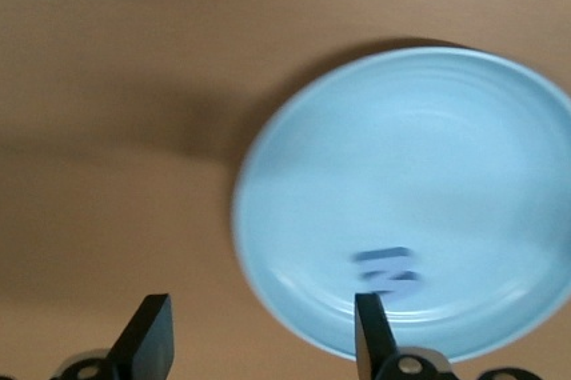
(1) Fingertips to the blue plate seen at (431, 178), what's the distance? (in cm) Digits only.
Solution: 15.4
